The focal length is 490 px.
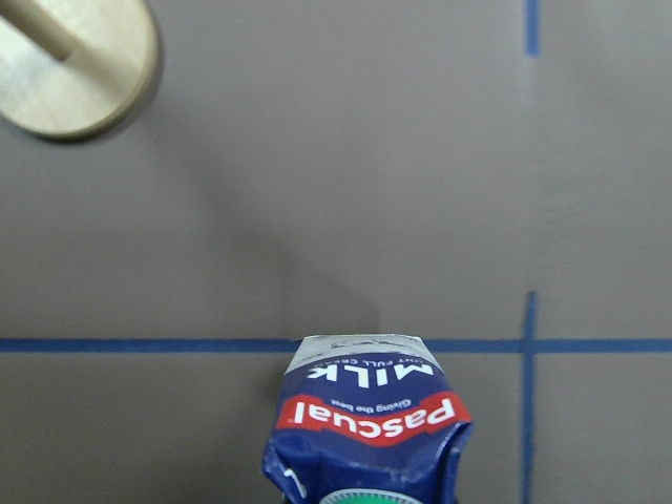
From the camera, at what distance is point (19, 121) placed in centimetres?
34.2

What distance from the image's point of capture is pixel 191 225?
34.8 cm

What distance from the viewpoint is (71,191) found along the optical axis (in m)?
0.349

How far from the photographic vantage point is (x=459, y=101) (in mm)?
350

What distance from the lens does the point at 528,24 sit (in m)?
0.352

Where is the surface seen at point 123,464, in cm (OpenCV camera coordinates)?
(-14.9, 14.7, 34.1)

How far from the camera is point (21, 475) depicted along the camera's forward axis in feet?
1.120

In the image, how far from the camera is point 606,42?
1.152ft

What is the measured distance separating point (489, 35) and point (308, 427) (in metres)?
0.303

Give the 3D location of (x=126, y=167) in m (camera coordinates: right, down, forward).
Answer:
(-0.150, -0.063, 0.349)

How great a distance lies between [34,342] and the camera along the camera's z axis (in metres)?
0.345

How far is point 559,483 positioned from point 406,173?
0.242 meters

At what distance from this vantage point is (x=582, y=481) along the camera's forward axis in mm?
340

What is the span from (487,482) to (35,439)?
319 millimetres

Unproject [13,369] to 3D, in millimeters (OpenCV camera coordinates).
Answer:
(-229, 81, 344)

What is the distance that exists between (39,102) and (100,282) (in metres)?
0.134

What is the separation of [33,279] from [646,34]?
0.475 m

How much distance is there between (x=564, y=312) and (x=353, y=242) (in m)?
0.157
